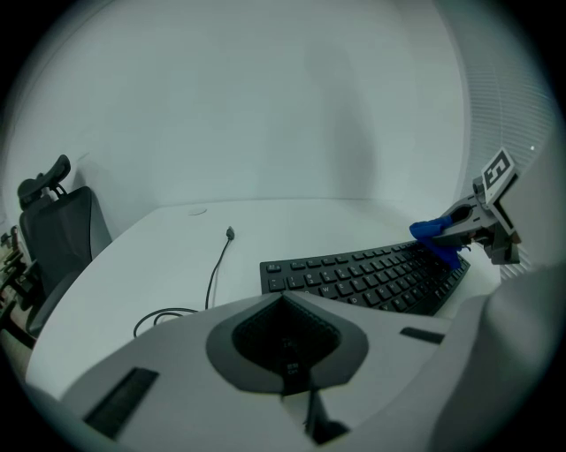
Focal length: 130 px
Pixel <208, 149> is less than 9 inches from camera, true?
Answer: No.
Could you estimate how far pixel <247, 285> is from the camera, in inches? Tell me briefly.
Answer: About 6.0 inches.
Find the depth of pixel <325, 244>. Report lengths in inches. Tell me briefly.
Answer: Close to 9.2 inches.
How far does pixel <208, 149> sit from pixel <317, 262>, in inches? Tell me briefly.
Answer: Estimated: 17.3 inches.
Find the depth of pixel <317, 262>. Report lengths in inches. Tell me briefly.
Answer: Roughly 5.9 inches.
